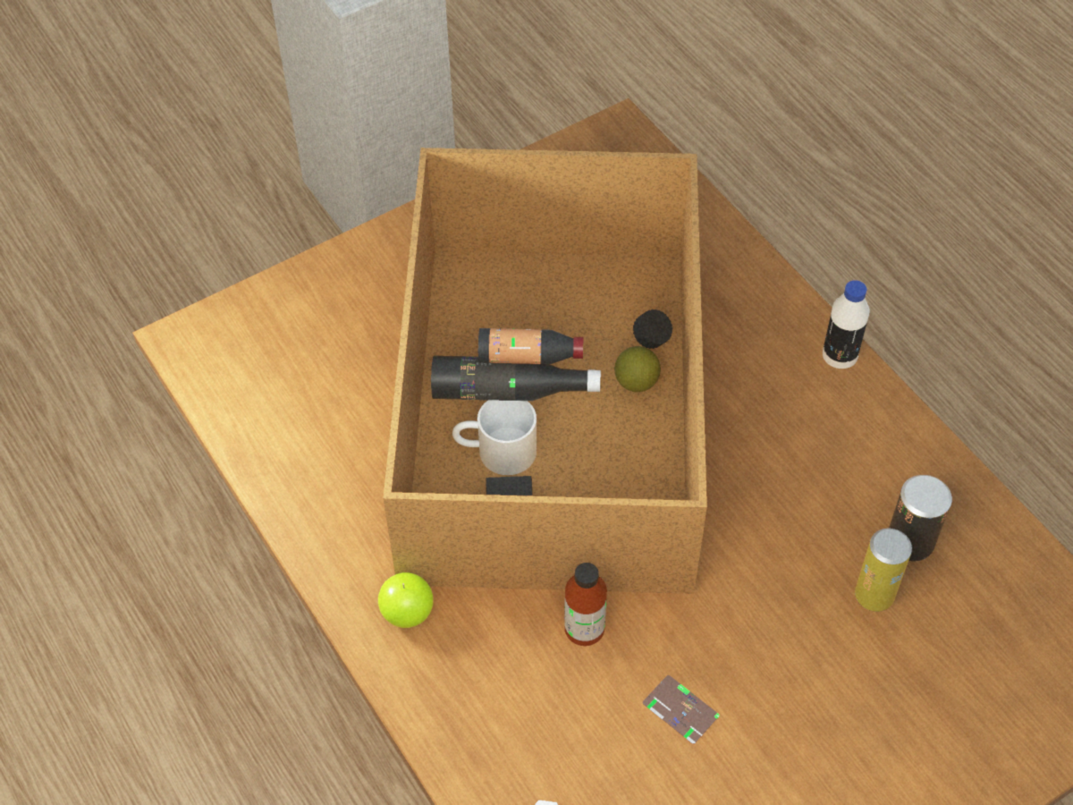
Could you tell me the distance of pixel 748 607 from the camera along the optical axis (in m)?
2.17

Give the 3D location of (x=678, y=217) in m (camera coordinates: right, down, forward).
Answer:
(0.213, -0.278, 2.449)

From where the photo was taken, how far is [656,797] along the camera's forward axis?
2.02 metres

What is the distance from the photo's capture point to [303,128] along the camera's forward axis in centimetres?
355.7

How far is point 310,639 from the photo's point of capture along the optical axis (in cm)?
308.3

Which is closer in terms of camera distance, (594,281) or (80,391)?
(594,281)

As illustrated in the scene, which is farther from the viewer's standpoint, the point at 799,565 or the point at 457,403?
the point at 457,403

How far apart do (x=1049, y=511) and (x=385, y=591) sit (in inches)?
65.09

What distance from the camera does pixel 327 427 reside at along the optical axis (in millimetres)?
2343

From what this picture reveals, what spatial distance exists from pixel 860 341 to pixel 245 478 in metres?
0.91

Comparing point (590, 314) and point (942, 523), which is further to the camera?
point (590, 314)

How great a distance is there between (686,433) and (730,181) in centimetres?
159.7

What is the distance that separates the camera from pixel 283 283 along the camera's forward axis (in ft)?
8.20

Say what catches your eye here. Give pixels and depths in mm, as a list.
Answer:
- card (680,709): 2083 mm
- ball (637,368): 2321 mm

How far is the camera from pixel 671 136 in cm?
384.5

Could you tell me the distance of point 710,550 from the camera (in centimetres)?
222.0

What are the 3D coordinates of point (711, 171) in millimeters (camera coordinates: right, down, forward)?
(406, -537, 3779)

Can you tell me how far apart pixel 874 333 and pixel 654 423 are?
4.263 feet
